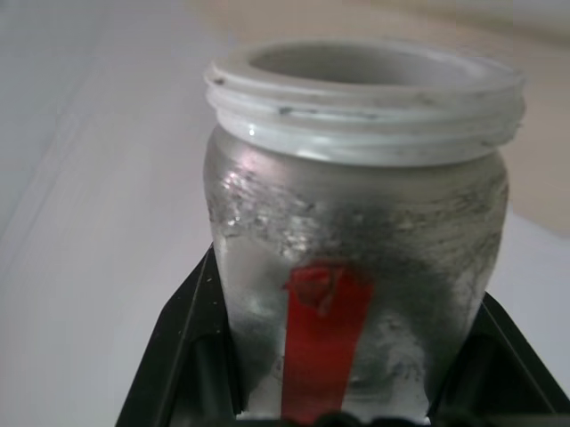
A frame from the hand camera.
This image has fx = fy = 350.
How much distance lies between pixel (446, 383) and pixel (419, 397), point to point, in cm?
Roughly 0.5 centimetres.

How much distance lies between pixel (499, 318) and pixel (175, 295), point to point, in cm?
Roughly 6.0 centimetres.

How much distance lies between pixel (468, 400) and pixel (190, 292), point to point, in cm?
Roughly 5.5 centimetres.

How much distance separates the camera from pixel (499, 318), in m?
Roughly 0.065 metres.

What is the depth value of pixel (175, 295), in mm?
Roughly 64 millimetres.

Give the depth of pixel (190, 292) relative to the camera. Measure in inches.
Roughly 2.6 inches.

